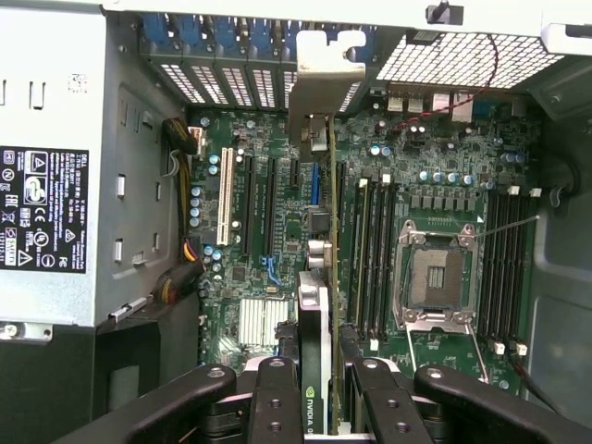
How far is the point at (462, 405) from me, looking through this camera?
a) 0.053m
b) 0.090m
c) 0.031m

b

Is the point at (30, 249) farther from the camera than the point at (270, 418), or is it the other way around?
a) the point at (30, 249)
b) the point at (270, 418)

a

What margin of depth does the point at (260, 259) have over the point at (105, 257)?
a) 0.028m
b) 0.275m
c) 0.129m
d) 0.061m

c

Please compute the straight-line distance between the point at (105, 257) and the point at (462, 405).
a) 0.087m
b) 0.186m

b

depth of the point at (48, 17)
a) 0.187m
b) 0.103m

a

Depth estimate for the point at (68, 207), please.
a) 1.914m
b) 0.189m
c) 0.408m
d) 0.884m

b

